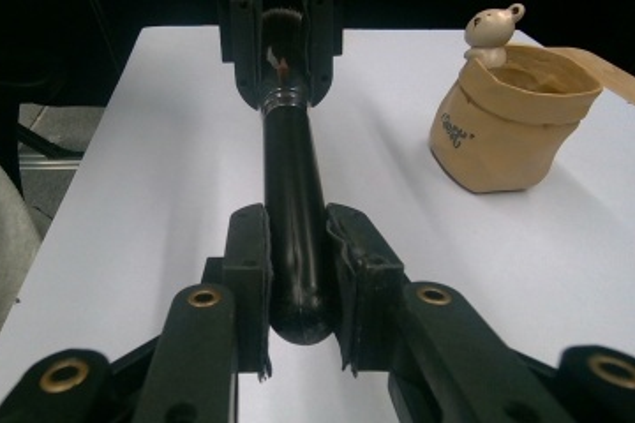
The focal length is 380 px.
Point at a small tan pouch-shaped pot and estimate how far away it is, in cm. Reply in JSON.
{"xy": [514, 106], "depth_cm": 22.1}
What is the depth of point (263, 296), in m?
0.07
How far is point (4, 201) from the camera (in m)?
0.28
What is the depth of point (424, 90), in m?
0.38
